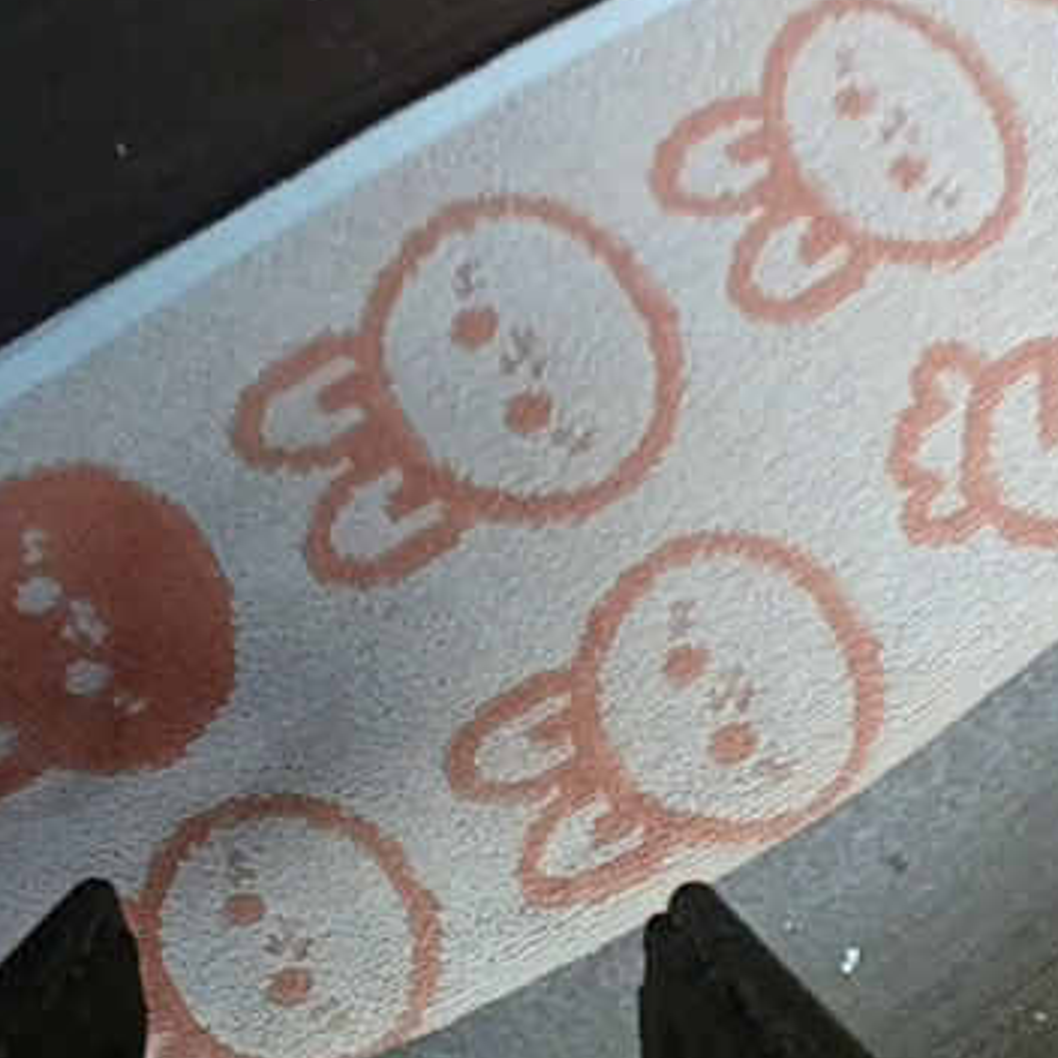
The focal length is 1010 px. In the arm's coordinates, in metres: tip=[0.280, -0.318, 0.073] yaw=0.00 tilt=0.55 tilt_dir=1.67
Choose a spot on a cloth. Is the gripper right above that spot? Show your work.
Cloth: at (431, 572)
Going straight down, the gripper lands at: (413, 801)
Gap right in the image: about 0.003 m
Gap up in the image: about 0.036 m
Image right, in the arm's axes = (cos(yaw), sin(yaw)) = (cos(0.00), sin(0.00)) = (1.000, 0.000)
Image up, in the arm's axes = (-sin(yaw), cos(yaw)) = (0.000, 1.000)
Move = gap right * image right + gap up * image up = 0.003 * (1.000, 0.000) + 0.036 * (0.000, 1.000) = (0.003, 0.036) m
Goal = tip + move = (0.280, -0.318) + (0.003, 0.036) = (0.283, -0.282) m
Distance to move = sqrt(0.003^2 + 0.036^2) = 0.036 m
Lined up (within 0.02 m)? 0.036 >= 0.02, so no
